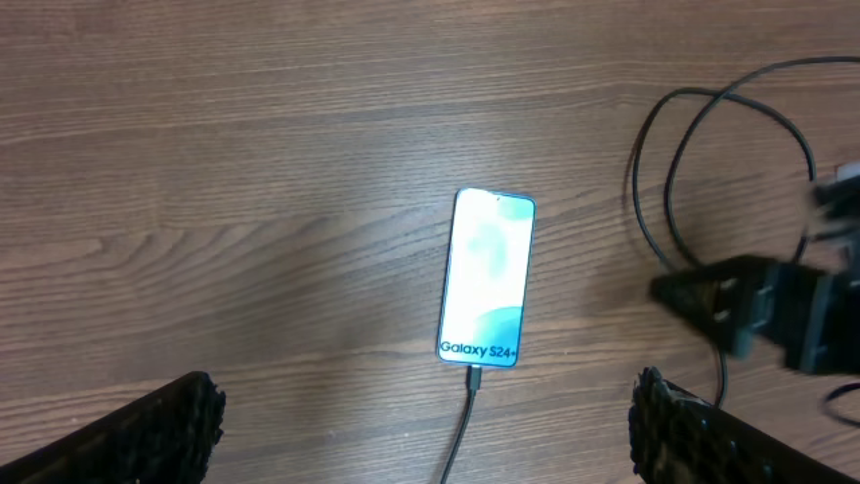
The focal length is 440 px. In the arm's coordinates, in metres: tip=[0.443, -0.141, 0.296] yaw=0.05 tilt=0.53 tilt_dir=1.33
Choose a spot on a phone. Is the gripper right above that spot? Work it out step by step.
Phone: pixel (493, 215)
Where the gripper would land: (372, 296)
Error right in the picture ~ 0.108 m
Error up in the picture ~ 0.075 m
Picture right, in the arm's axes = (cos(yaw), sin(yaw)) = (cos(0.05), sin(0.05)) = (0.999, 0.050)
Picture up, in the arm's axes = (-sin(yaw), cos(yaw)) = (-0.050, 0.999)
Move = error right * picture right + error up * picture up = 0.108 * (0.999, 0.050) + 0.075 * (-0.050, 0.999) = (0.104, 0.080) m
Goal = tip + move = (0.443, -0.141) + (0.104, 0.080) = (0.547, -0.061) m
Distance to move = sqrt(0.104**2 + 0.080**2) = 0.131 m
Lined up (within 0.02 m)? 0.131 >= 0.02, so no
